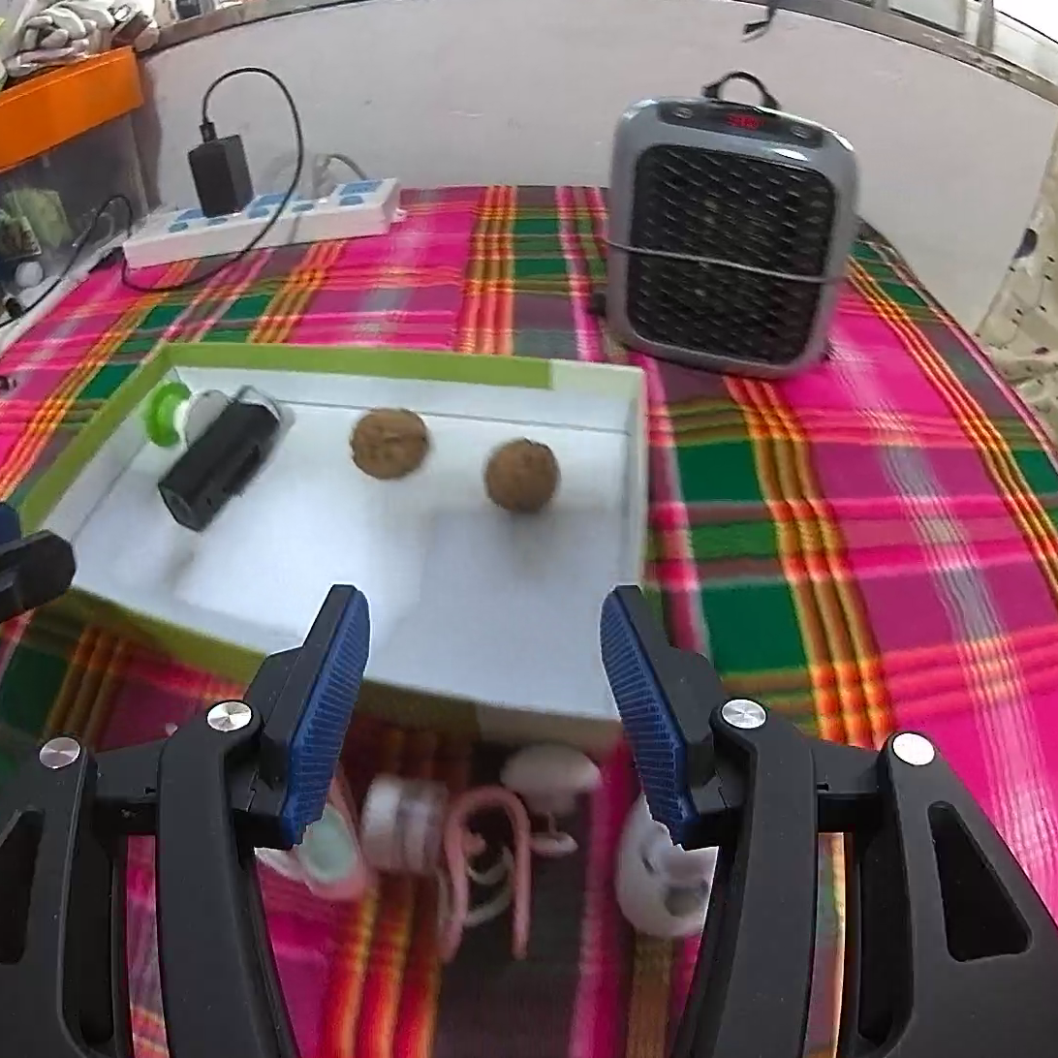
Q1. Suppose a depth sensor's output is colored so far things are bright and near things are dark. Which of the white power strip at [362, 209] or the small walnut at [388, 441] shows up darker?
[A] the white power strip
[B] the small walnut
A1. B

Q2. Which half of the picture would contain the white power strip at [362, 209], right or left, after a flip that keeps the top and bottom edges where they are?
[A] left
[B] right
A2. B

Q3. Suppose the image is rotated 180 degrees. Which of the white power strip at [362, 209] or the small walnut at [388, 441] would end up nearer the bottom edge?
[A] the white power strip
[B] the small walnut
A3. A

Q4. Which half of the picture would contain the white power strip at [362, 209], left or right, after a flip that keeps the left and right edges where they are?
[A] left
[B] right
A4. A

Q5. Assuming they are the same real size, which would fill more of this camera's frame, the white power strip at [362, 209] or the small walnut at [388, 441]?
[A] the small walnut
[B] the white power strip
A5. A

